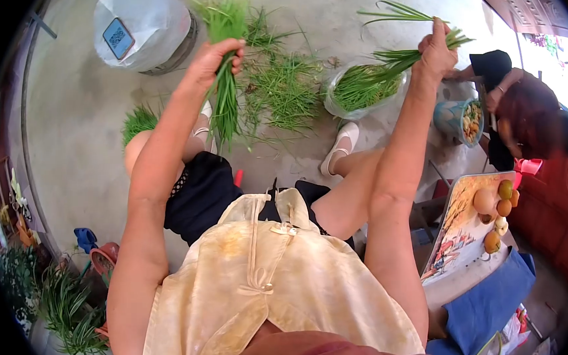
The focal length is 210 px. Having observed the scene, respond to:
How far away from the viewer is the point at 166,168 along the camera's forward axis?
29.7cm

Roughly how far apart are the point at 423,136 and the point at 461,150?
1049mm

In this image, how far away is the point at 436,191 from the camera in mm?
1010

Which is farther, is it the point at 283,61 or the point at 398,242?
the point at 283,61

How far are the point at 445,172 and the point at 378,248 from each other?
3.467 feet

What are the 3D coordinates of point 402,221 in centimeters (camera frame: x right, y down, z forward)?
(18.6, 6.9, 27.8)

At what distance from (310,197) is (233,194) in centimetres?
21.9

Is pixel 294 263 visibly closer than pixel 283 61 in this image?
Yes

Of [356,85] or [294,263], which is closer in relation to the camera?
[294,263]

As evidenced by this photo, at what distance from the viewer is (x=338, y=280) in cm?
23.0

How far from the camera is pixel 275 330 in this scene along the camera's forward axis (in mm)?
161

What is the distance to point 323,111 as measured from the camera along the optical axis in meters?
0.790

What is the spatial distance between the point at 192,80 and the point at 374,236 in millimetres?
361

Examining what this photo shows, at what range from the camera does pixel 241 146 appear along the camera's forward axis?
0.829m

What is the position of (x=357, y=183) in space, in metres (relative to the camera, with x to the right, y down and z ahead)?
(0.161, 0.014, 0.426)

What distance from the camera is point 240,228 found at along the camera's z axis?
1.015 feet

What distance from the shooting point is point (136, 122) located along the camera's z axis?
671mm

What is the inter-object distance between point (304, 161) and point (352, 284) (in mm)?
672

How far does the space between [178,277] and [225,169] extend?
14.93 inches

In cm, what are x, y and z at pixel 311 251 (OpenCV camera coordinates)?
(3.9, 10.7, 28.1)

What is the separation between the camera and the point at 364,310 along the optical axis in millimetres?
182
